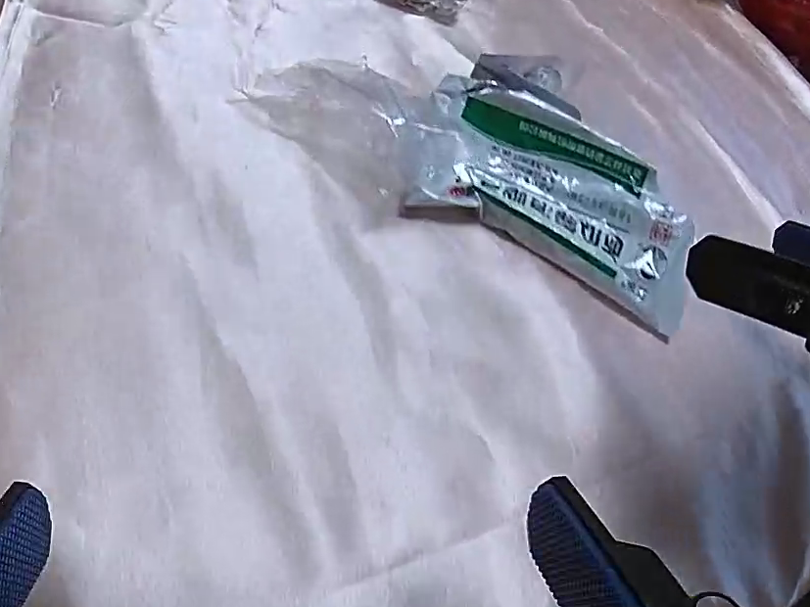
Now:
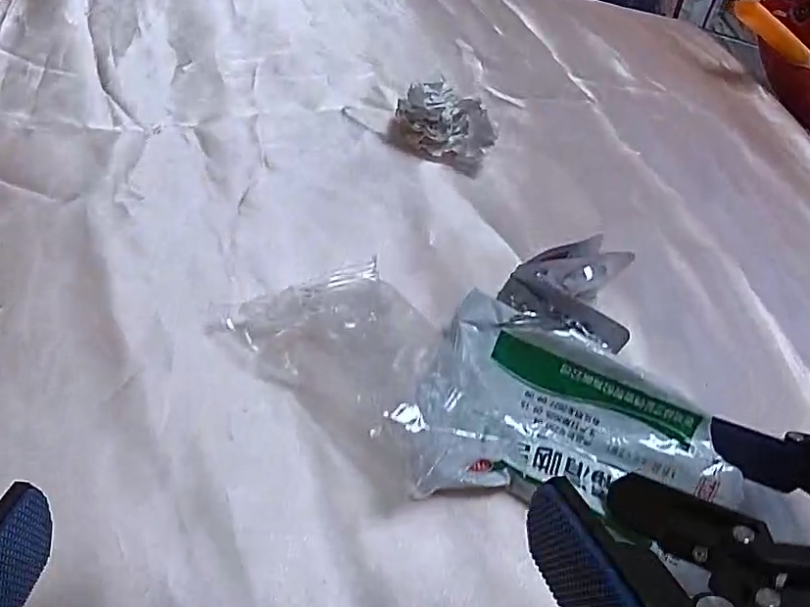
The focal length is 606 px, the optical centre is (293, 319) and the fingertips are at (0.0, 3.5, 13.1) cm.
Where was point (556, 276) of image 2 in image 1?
[516, 71]
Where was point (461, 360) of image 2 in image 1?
[436, 118]
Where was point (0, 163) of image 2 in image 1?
[56, 5]
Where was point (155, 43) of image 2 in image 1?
out of view
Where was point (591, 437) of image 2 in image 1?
[551, 184]
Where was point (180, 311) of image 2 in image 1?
[206, 89]
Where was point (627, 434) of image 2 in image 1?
[582, 182]
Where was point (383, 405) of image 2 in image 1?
[372, 141]
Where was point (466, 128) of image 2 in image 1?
out of view
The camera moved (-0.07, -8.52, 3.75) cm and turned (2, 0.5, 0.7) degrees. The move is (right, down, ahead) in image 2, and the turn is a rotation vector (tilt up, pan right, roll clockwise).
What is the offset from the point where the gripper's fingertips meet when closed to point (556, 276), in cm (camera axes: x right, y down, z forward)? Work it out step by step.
In image 1: (516, 71)
Lens distortion: too large to triangulate
Depth by eye ≈ 19.8 cm
Right of the camera ≈ 9.2 cm
Down from the camera ≈ -1.5 cm
Offset = (right, down, depth) − fingertips = (9.2, -1.5, 19.8) − (0.0, 3.5, 13.1) = (9.2, -5.0, 6.7) cm
Would closing now pinch that exact spot? no
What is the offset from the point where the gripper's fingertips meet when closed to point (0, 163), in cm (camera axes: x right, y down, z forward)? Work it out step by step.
In image 1: (56, 5)
Lens distortion: too large to triangulate
Depth by eye ≈ 23.5 cm
Right of the camera ≈ -12.8 cm
Down from the camera ≈ -6.8 cm
Offset = (right, down, depth) − fingertips = (-12.8, -6.8, 23.5) − (0.0, 3.5, 13.1) = (-12.8, -10.3, 10.4) cm
Would closing now pinch that exact spot? no
